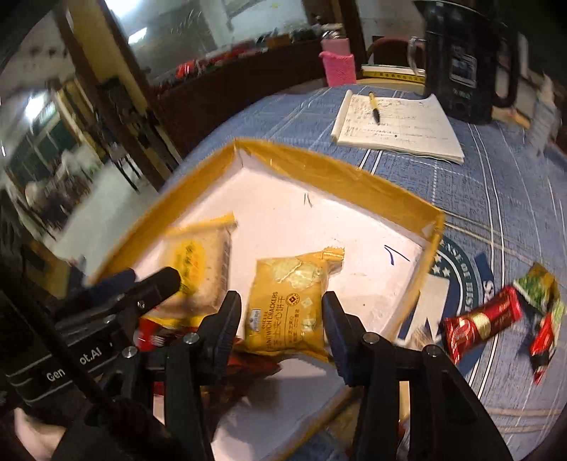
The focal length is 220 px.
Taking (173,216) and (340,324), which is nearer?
(340,324)

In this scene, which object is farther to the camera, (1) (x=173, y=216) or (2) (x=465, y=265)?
(1) (x=173, y=216)

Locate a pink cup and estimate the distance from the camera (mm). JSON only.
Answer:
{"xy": [338, 67], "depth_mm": 397}

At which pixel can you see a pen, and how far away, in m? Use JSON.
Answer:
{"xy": [374, 108], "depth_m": 0.270}

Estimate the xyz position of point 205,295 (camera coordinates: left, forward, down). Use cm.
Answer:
(5.5, 15.0, 4.0)

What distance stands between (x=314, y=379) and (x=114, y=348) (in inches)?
4.47

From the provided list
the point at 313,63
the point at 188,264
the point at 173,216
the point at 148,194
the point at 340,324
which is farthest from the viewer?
the point at 148,194

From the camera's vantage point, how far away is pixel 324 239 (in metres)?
0.172

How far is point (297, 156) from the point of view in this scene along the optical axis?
189 mm

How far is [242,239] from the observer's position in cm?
19.3

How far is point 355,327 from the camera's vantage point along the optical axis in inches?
3.35

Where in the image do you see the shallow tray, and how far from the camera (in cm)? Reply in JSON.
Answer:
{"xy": [372, 199], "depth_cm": 15.9}

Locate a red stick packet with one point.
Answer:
[482, 323]

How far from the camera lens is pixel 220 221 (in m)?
0.193

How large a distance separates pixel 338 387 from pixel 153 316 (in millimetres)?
153

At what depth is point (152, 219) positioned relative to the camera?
201mm

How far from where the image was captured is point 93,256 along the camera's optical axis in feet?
5.141

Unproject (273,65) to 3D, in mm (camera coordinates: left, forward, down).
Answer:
(39, 948, -996)

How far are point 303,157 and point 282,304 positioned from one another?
130mm

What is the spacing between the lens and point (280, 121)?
322 mm

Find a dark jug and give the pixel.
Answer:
(464, 60)

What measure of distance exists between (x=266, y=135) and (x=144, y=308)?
0.937ft

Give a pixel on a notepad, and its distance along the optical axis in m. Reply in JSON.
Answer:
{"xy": [400, 128], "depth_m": 0.236}
